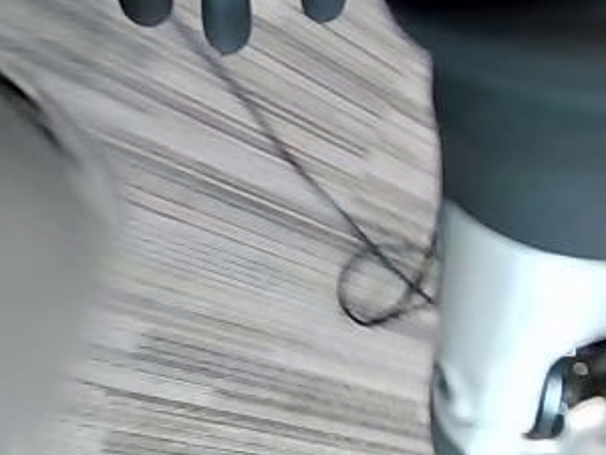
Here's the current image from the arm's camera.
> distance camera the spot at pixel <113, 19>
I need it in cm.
about 56.0 centimetres
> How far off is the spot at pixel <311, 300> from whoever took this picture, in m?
about 0.731 metres
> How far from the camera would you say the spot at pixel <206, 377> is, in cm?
about 68.2 centimetres
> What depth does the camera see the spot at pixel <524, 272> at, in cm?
about 7.7 centimetres
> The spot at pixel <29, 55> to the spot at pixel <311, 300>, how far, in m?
about 0.404 metres
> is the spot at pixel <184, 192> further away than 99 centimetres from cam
no
